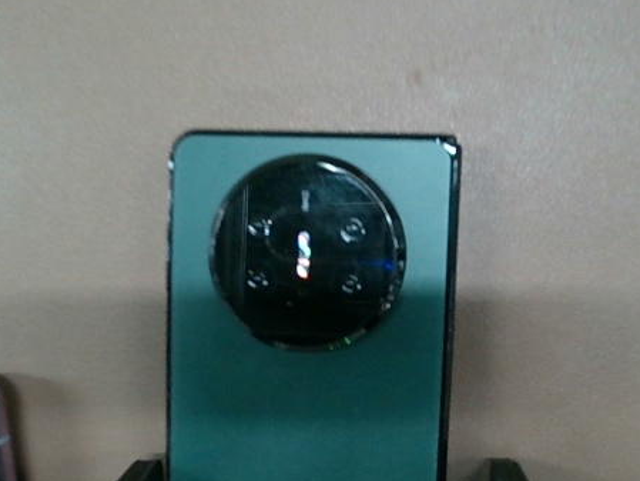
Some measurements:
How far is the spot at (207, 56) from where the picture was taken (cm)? 14.7 cm
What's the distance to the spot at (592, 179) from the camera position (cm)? 13.4 cm
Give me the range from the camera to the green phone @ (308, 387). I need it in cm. 13.4 cm
